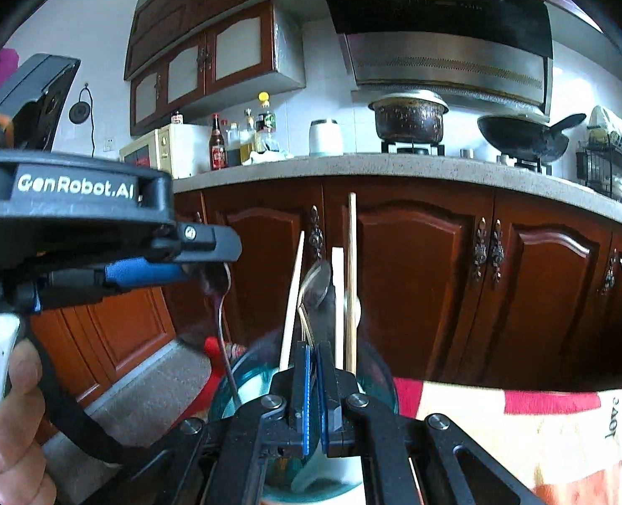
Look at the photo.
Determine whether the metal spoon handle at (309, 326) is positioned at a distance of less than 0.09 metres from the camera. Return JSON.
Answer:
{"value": false}
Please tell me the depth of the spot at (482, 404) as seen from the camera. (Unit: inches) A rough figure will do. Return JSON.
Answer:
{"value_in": 7}
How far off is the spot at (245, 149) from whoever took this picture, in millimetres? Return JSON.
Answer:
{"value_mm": 977}
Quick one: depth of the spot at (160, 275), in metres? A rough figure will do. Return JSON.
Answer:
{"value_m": 0.14}
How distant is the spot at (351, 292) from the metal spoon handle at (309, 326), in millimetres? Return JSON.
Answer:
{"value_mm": 39}
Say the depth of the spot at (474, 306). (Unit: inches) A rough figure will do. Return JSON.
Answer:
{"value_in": 21}
